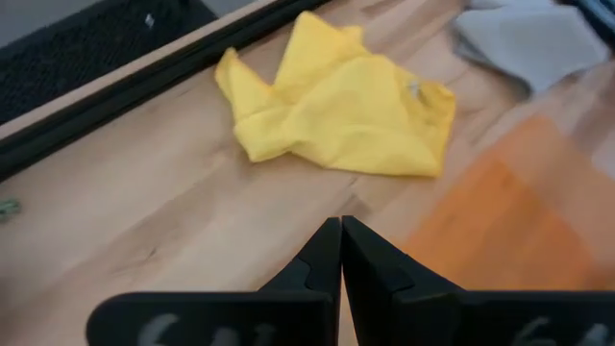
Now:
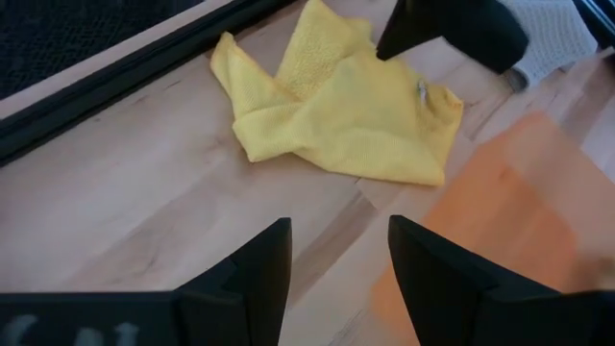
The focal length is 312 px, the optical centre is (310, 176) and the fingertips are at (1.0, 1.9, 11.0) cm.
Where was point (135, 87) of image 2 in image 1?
[147, 97]
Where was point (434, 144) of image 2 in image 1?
[430, 137]
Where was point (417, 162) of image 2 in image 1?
[412, 156]
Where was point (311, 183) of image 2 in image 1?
[309, 180]
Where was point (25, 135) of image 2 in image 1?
[48, 140]
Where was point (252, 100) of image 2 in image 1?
[250, 105]
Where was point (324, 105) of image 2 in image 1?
[317, 105]
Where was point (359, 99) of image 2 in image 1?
[353, 99]
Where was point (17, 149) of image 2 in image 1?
[41, 151]
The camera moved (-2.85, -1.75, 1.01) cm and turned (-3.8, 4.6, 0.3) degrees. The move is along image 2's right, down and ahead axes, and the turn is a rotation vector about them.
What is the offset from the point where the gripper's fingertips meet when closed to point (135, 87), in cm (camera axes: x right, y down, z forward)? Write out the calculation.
Match in image 1: (147, 97)
Lens distortion: small
Without the rotation = (147, 97) rotated by (3.8, -4.6, -0.3) degrees = (109, 71)
Shift in x = 109 - 135 = -26 px
Pixels from centre = 109 - 310 = -201 px
Depth = (focal length * move right - pixels from centre * move ahead) / shift = (312 * (-2.85) - (-201) * 1.01) / (-26) = (-889.2 - (-203.01)) / (-26) = -686.19 / (-26) = 26.4 cm
Right of the camera = (x - centre x) * depth / focal length = (135 - 310) * 26.4 / 312 = -14.8 cm
Down from the camera = (y - centre y) * depth / focal length = (87 - 176) * 26.4 / 312 = -7.5 cm
From the fingertips = (right, down, depth) - fingertips = (-14.8, -7.5, 26.4) - (1.0, 1.9, 11.0) = (-15.8, -9.4, 15.4) cm
If I closed now, would that point be between the fingertips? no
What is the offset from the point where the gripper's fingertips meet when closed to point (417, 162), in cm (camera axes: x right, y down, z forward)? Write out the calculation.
Match in image 1: (412, 156)
Lens distortion: small
Without the rotation = (412, 156) rotated by (3.8, -4.6, -0.3) degrees = (385, 135)
Shift in x = 385 - 417 = -32 px
Pixels from centre = 385 - 310 = 75 px
Depth = (focal length * move right - pixels from centre * move ahead) / shift = (312 * (-2.85) - 75 * 1.01) / (-32) = (-889.2 - 75.75) / (-32) = -964.95 / (-32) = 30.2 cm
Right of the camera = (x - centre x) * depth / focal length = (417 - 310) * 30.2 / 312 = 10.4 cm
Down from the camera = (y - centre y) * depth / focal length = (162 - 176) * 30.2 / 312 = -1.4 cm
From the fingertips = (right, down, depth) - fingertips = (10.4, -1.4, 30.2) - (1.0, 1.9, 11.0) = (9.4, -3.3, 19.2) cm
If I closed now, would that point be between the fingertips? no
